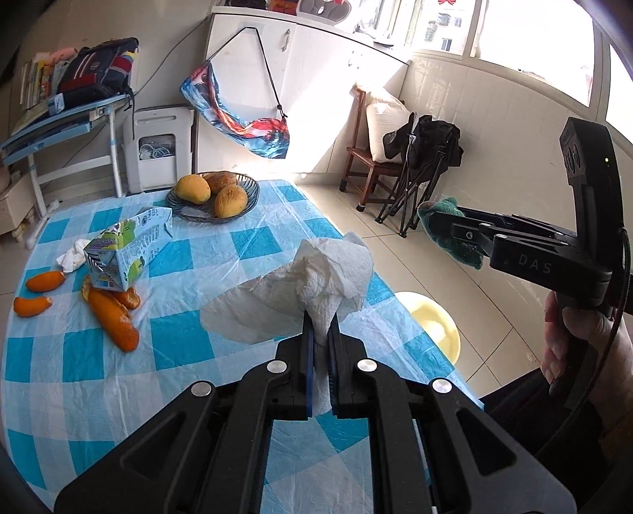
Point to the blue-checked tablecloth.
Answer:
(221,253)

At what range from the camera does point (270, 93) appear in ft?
3.215

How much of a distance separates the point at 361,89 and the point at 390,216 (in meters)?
0.785

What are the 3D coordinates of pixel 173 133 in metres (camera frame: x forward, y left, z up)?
(0.900, 0.664, 0.580)

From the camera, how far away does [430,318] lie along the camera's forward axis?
0.543 meters

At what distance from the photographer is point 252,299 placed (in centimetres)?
12.8

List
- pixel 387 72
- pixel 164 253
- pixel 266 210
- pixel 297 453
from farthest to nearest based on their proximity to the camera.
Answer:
pixel 387 72 > pixel 266 210 > pixel 164 253 > pixel 297 453

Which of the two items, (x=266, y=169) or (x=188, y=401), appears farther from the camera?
(x=266, y=169)

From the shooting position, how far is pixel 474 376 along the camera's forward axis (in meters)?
0.653

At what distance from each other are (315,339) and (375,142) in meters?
1.307

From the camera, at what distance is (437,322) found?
528 mm

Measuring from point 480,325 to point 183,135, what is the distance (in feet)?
5.261

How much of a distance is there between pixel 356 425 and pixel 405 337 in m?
0.107

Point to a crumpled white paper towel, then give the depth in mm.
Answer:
(317, 284), 108 mm

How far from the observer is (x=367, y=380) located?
2.69 inches

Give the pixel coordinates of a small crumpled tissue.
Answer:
(73, 255)

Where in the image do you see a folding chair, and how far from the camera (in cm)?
[419,173], 104.2 cm

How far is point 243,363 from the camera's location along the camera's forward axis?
0.183 metres

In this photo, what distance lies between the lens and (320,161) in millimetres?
1397

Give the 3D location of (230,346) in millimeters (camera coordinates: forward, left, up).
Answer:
(191, 73, -77)

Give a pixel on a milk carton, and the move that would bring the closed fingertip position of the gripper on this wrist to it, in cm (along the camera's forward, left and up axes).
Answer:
[126, 249], offset (5.1, 17.9, 4.2)

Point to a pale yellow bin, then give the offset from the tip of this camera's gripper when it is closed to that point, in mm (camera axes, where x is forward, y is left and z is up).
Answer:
(435, 324), offset (403, -297, -132)

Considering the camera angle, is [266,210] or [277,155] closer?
[266,210]
